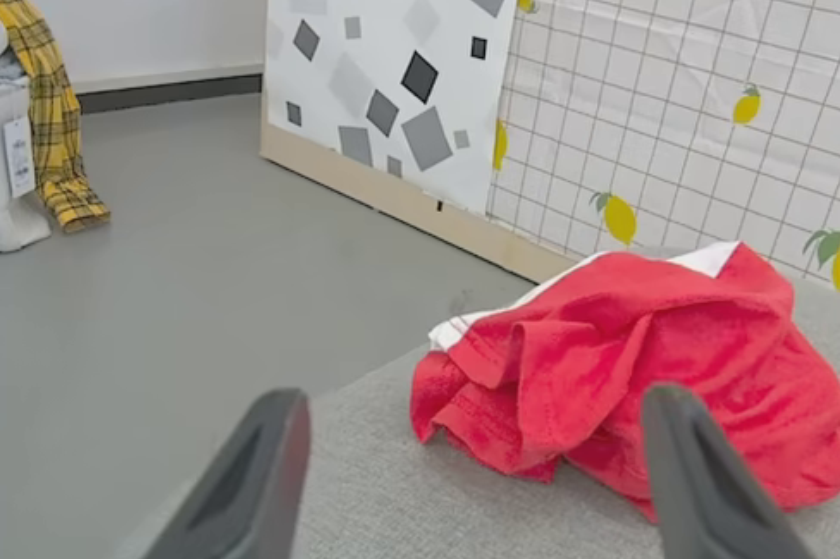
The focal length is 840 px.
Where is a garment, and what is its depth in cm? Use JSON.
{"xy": [539, 370], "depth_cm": 32.0}
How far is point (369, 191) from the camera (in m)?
1.522
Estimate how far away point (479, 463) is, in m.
0.372
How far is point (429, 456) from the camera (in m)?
0.376
